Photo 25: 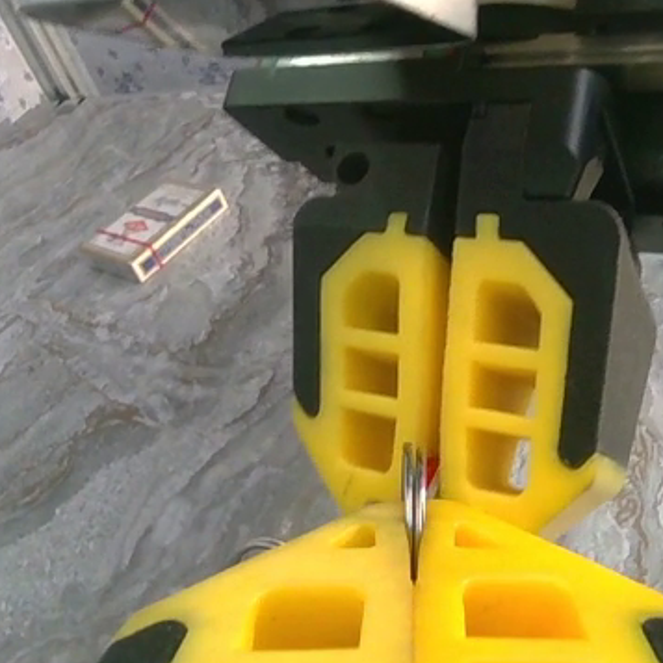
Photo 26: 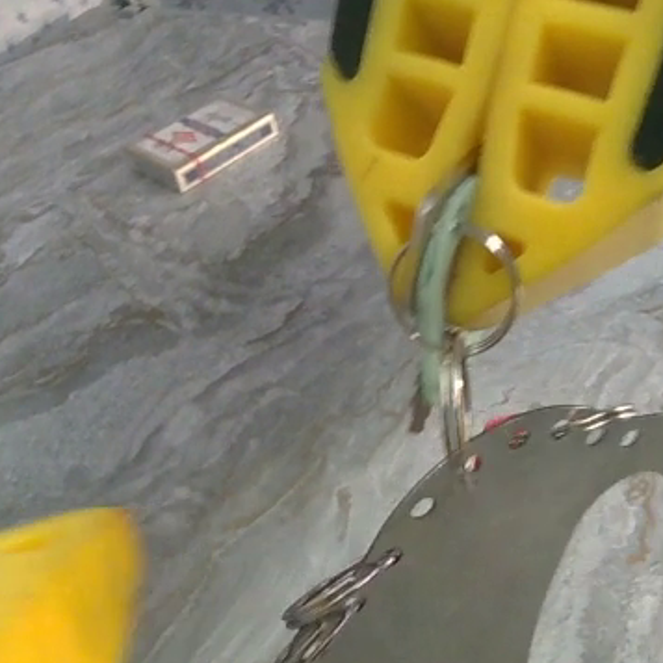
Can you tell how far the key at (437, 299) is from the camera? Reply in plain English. Its depth is about 10 cm.
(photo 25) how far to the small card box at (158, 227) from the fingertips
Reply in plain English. roughly 44 cm
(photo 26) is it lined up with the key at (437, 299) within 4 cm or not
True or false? True.
